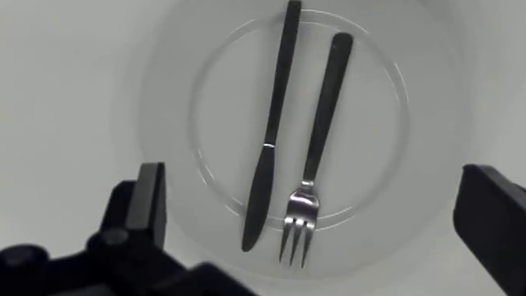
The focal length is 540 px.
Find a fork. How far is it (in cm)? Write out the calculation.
Location: (302, 202)
Edges: (291, 265), (340, 33)
Apparent size = √((340 − 291)² + (265 − 33)²) = 237 px
Actual size ≈ 19.1 cm
Depth = focal length × actual size / apparent size = 540 × 19.1 / 237 = 43.5 cm
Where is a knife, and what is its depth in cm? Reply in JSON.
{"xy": [258, 206], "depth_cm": 43.6}
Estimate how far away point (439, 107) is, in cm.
40.6
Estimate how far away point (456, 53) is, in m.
0.394
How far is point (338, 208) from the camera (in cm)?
43.6
